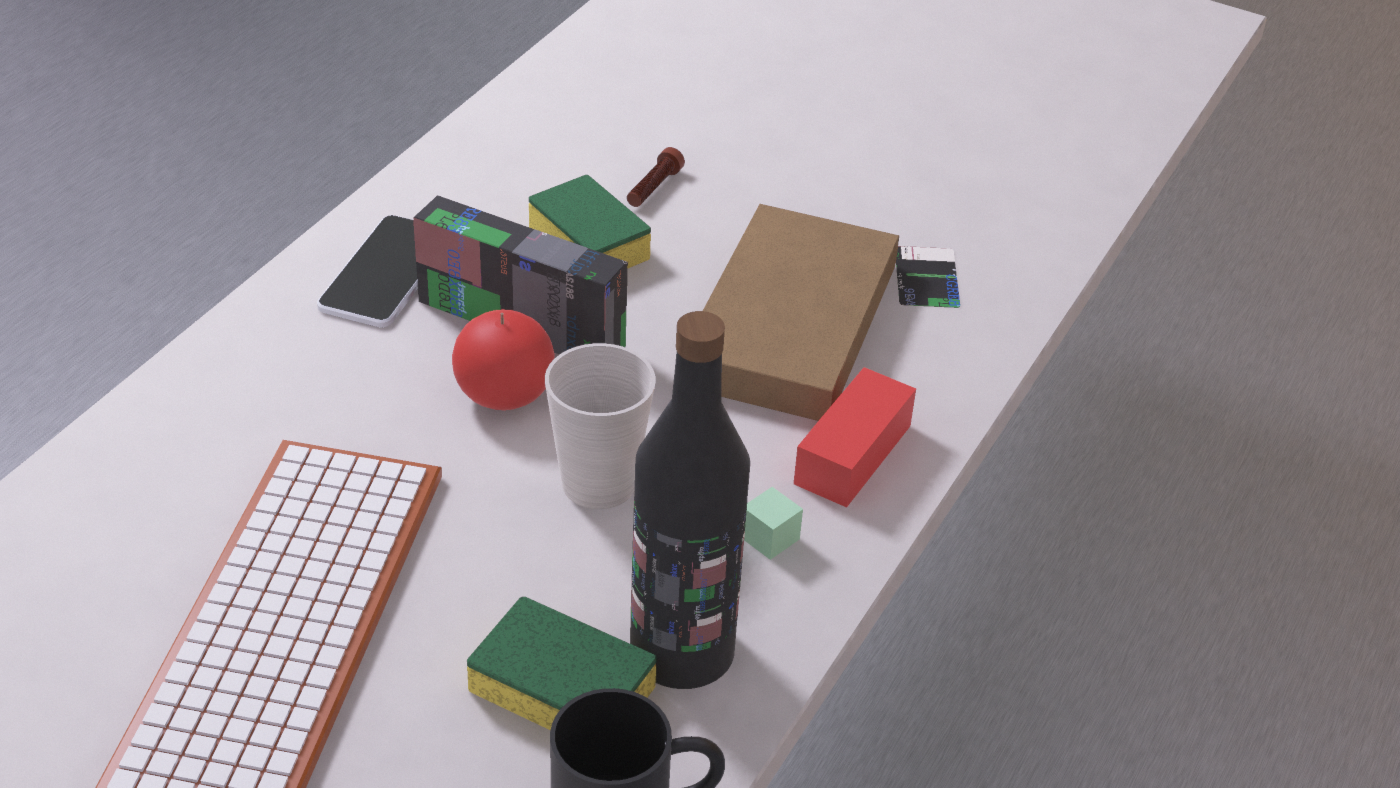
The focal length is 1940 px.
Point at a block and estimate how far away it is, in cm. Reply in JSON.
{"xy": [854, 437], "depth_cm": 152.0}
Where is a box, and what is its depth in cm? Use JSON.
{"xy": [798, 308], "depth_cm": 164.6}
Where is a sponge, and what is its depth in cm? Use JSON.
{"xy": [591, 220], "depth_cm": 172.7}
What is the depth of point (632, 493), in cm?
151.9
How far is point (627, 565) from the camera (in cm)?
146.3
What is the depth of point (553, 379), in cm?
147.0
